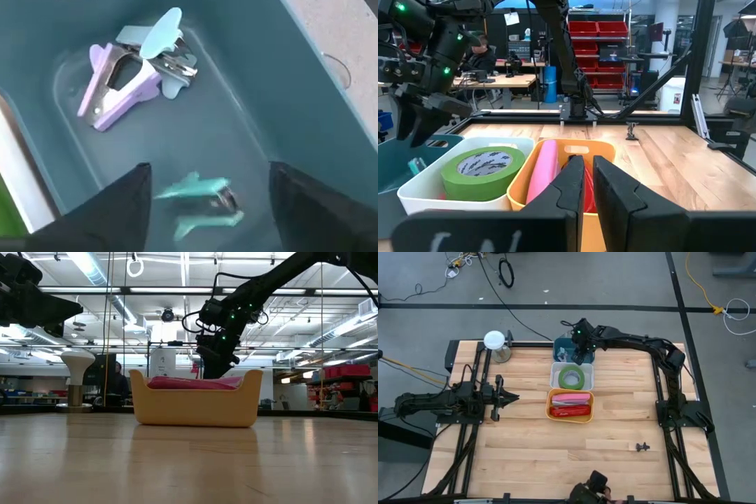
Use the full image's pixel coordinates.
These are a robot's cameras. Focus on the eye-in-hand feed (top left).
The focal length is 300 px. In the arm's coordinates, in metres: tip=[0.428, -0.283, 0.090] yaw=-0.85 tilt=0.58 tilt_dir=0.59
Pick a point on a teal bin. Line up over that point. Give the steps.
Teal bin: pixel (325, 140)
Going straight down, the gripper lands at: (189, 180)
Offset right in the picture ≈ 0.073 m
Offset up in the picture ≈ 0.021 m
Picture right, in the arm's axes = (cos(yaw), sin(yaw)) = (cos(-0.85), sin(-0.85)) = (0.660, -0.751)
Picture up, in the arm's axes = (-sin(yaw), cos(yaw)) = (0.751, 0.660)
Move = offset right * picture right + offset up * picture up = 0.073 * (0.660, -0.751) + 0.021 * (0.751, 0.660) = (0.064, -0.041) m
Target = tip + move = (0.428, -0.283) + (0.064, -0.041) = (0.492, -0.324) m
Distance to move = sqrt(0.064^2 + (-0.041)^2) = 0.076 m
Lined up before the move (within 0.02 m)? 0.076 >= 0.02, so no
